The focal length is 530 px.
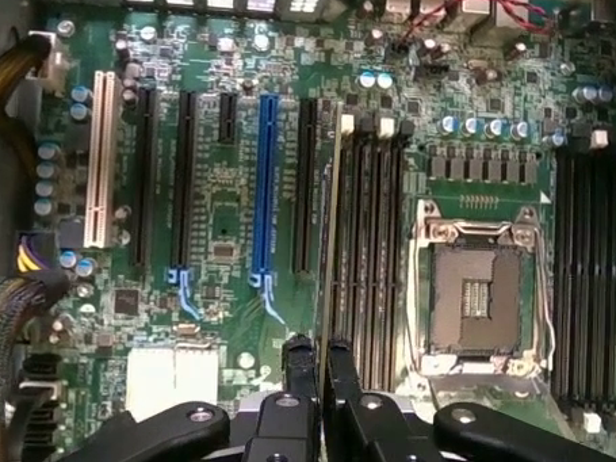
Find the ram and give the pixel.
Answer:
(326, 232)

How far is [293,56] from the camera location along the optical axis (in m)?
0.278

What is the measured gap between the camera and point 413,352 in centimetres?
28.6

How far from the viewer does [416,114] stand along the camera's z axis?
0.943 feet

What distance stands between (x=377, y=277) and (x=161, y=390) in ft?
0.399

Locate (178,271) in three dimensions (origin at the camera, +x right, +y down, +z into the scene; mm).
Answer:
(-64, 20, 260)

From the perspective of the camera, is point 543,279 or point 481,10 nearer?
point 481,10

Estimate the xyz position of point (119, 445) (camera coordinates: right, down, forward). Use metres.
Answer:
(-0.032, 0.037, 0.091)

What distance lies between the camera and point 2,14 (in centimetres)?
22.6

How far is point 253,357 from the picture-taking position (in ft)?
0.902

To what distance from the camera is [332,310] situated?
276 mm

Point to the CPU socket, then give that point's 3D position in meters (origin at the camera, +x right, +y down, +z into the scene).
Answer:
[479,286], at (0.091, 0.029, 0.292)

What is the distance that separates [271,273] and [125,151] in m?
0.097

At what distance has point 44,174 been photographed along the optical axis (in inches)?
9.83

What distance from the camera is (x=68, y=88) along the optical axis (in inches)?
10.23

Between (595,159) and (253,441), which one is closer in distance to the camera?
(253,441)

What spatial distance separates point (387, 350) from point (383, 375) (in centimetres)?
1.3

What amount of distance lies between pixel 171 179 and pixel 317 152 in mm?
77
